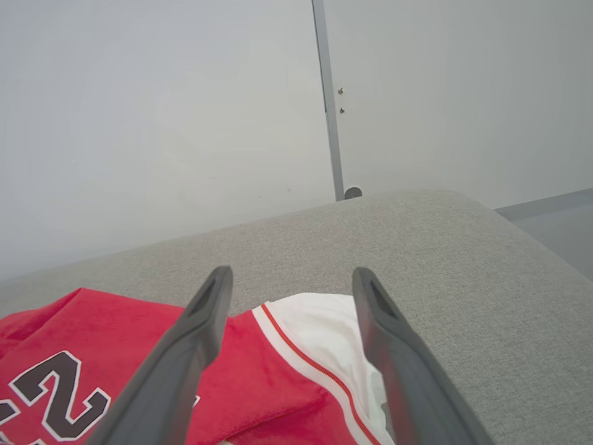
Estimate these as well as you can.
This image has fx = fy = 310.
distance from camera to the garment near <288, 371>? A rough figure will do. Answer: 20 cm
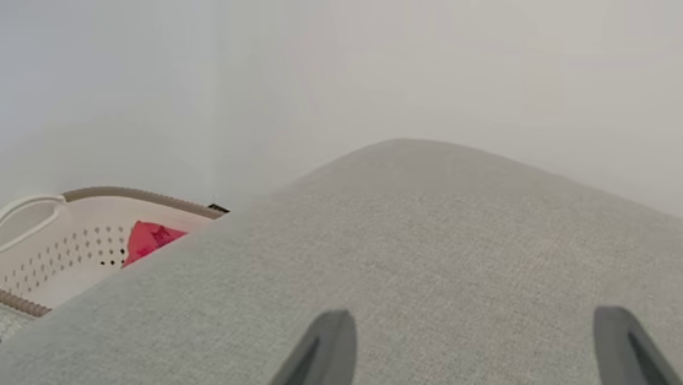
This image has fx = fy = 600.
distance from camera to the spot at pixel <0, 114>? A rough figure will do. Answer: 77 cm
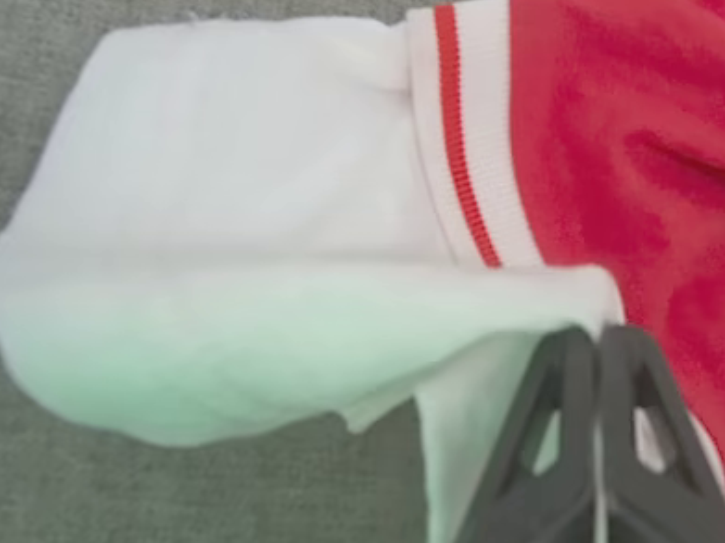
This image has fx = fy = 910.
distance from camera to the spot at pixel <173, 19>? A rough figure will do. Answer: 17 cm
